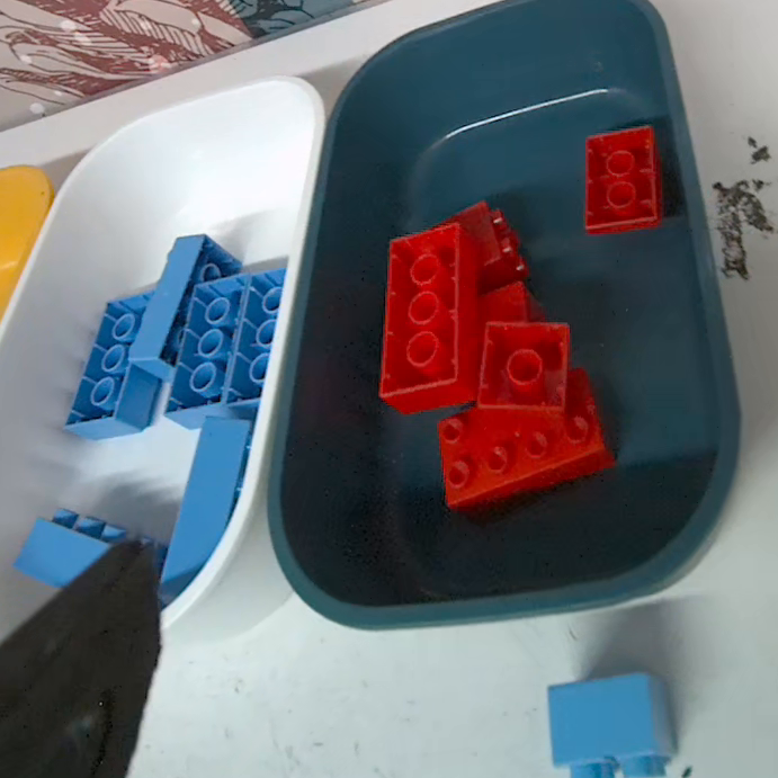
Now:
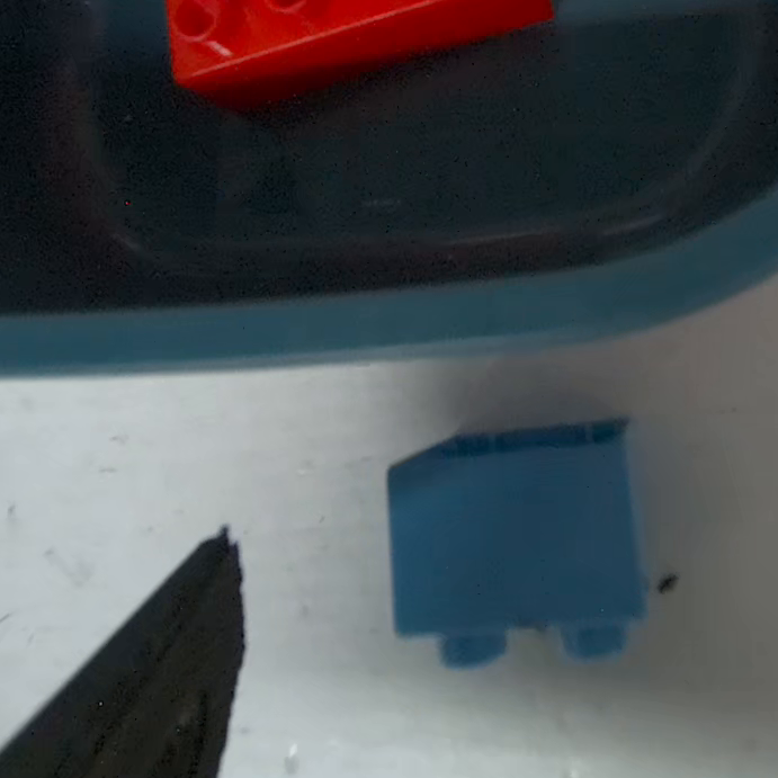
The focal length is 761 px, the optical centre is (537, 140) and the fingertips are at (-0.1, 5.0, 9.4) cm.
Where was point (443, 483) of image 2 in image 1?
[573, 690]
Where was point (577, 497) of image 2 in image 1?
[633, 694]
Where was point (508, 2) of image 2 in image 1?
[590, 462]
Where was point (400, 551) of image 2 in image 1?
[554, 724]
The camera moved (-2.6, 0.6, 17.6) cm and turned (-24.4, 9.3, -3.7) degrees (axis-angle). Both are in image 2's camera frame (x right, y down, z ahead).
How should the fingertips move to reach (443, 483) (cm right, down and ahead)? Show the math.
Same point in image 1: (573, 690)
Lens distortion: small, but non-square pixels can throw off triangulation
Estimated depth ≈ 9.6 cm
Right of the camera ≈ -1.2 cm
Down from the camera ≈ 4.1 cm
From the fingertips = (right, down, depth) − fingertips = (-1.2, 4.1, 9.6) − (-0.1, 5.0, 9.4) = (-1.1, -0.9, 0.2) cm
Would the fingertips close on that exact spot? maybe
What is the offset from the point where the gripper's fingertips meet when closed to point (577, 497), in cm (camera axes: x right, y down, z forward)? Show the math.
Same point in image 1: (633, 694)
Lens distortion: small, but non-square pixels can throw off triangulation
Estimated depth ≈ 9.3 cm
Right of the camera ≈ 0.5 cm
Down from the camera ≈ 4.1 cm
From the fingertips = (right, down, depth) − fingertips = (0.5, 4.1, 9.3) − (-0.1, 5.0, 9.4) = (0.6, -0.9, -0.1) cm
Would the fingertips close on that exact spot? yes
